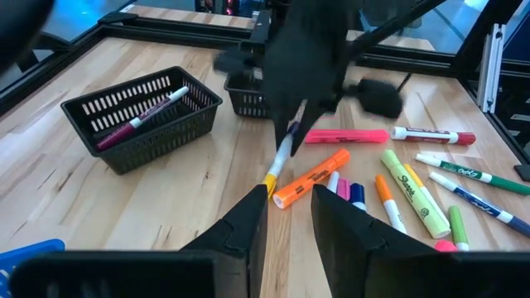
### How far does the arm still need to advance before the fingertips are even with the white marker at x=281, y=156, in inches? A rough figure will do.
Around 8 inches

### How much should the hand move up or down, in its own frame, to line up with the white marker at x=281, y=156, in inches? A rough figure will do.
Down 2 inches

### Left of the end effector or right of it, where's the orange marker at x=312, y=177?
Right

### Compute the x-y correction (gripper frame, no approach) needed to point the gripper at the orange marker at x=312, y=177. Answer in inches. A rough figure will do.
Right 2 inches, down 3 inches

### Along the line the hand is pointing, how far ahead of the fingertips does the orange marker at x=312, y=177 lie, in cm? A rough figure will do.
Around 18 centimetres

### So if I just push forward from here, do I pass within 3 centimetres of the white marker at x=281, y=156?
Nope

